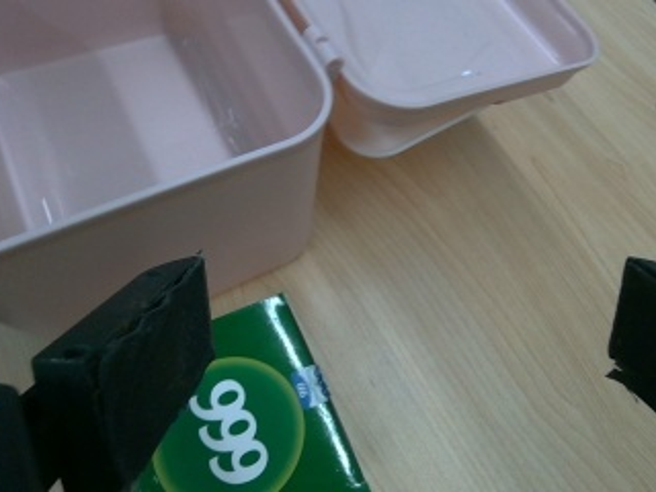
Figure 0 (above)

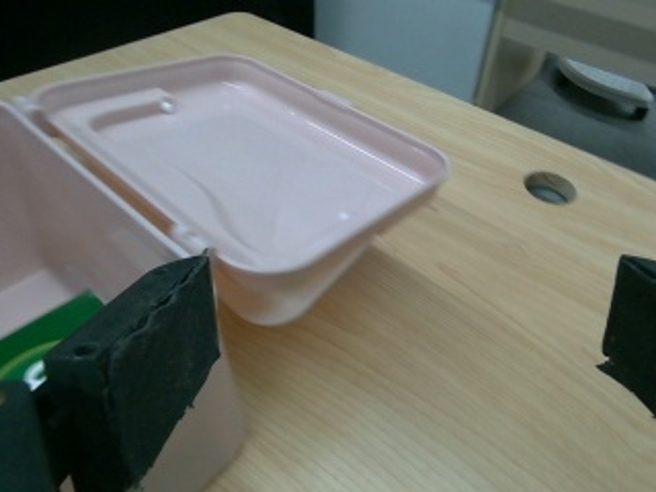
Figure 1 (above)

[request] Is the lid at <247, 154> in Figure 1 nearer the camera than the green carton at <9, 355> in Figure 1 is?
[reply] No.
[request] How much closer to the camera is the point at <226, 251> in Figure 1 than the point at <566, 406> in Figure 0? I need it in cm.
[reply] 5.9 centimetres.
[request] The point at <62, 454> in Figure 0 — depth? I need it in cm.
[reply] Approximately 6.2 centimetres.
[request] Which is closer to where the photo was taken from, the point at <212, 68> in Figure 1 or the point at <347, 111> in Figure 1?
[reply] The point at <347, 111> in Figure 1.
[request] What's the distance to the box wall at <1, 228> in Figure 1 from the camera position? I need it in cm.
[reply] Approximately 31.2 centimetres.
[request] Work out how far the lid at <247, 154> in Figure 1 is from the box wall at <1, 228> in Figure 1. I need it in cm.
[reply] Approximately 16.9 centimetres.
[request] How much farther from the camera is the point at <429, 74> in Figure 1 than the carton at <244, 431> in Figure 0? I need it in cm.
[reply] 127.2 centimetres.
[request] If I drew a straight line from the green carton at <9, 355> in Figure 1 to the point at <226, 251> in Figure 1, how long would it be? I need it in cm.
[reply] Approximately 11.8 centimetres.
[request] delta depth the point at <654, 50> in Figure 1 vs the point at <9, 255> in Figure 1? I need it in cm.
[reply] Approximately 69.7 centimetres.
